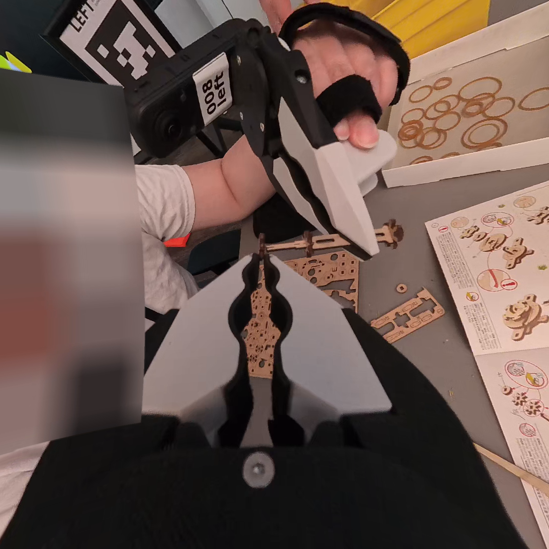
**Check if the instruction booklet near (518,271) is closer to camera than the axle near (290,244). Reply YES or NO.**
NO

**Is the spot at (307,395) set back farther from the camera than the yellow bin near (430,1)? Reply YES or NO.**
NO

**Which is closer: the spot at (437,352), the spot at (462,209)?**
spot at (437,352)

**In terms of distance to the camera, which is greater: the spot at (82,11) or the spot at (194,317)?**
spot at (82,11)

